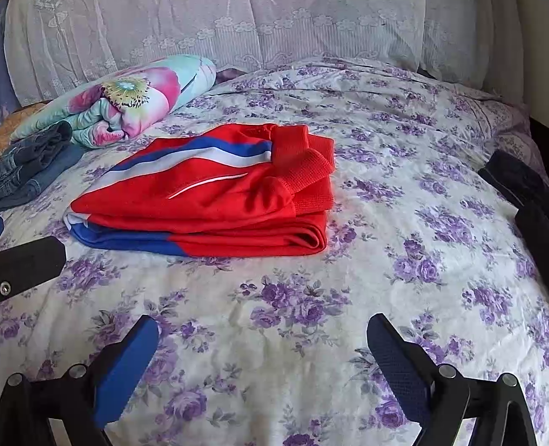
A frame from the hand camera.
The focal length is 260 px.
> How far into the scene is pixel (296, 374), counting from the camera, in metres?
Its depth is about 0.11 meters.
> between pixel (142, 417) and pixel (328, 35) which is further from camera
Pixel (328, 35), I'd say.
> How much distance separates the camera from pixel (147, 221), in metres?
It's about 0.18 meters away.
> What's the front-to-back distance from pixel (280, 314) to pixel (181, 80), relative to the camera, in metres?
Roughly 0.33 meters.
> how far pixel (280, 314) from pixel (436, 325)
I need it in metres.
They're about 0.10 meters apart.
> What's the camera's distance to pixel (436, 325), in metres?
Depth: 0.13 meters.
